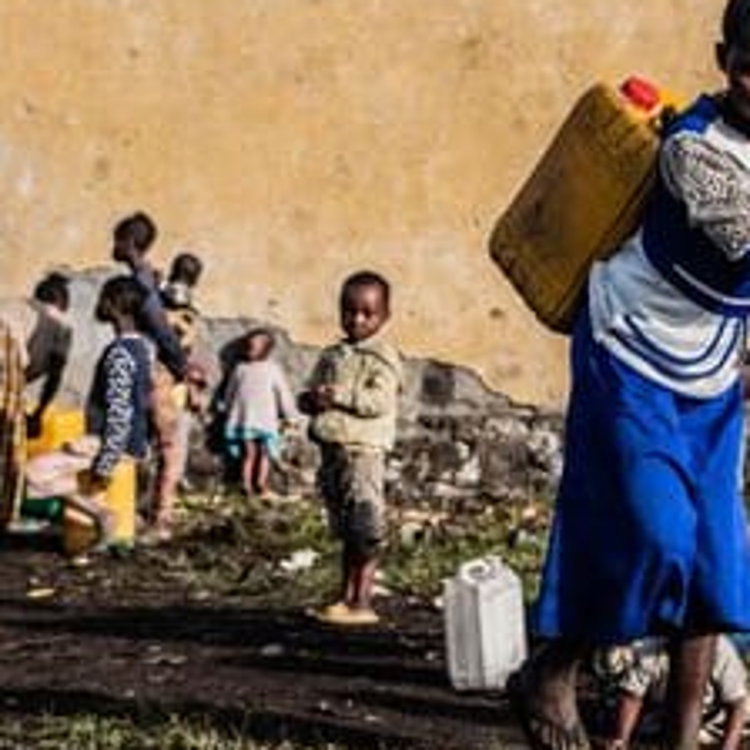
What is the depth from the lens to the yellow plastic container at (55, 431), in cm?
953.9
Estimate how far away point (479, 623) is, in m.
5.621
